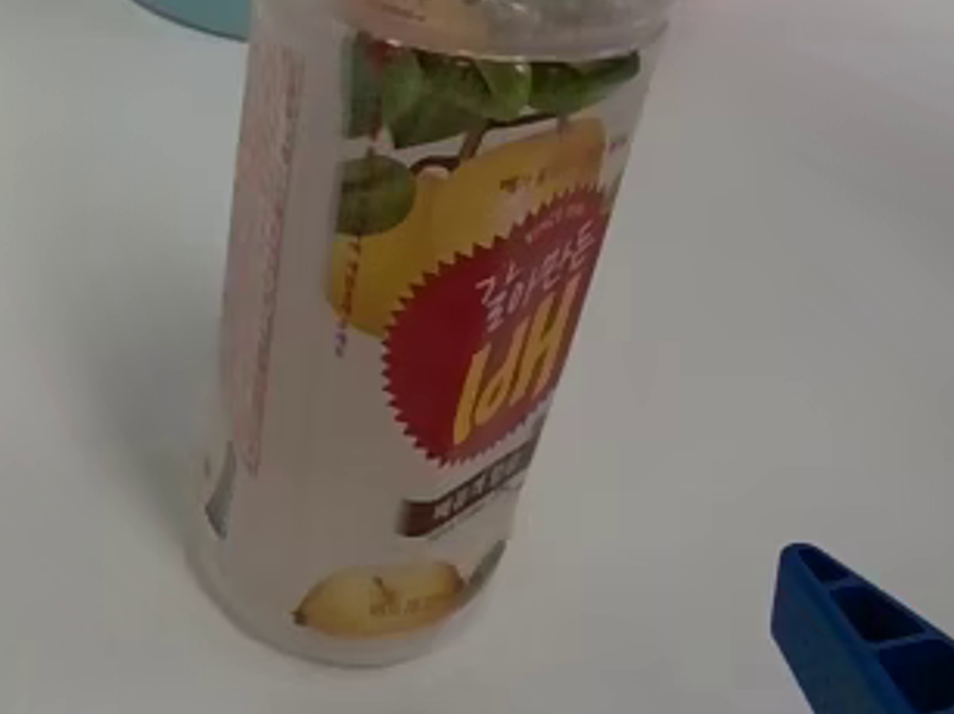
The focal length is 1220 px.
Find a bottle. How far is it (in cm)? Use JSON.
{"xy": [458, 4], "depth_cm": 16.8}
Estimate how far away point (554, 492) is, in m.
0.297
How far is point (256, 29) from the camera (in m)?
0.192
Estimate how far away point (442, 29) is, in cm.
16.9
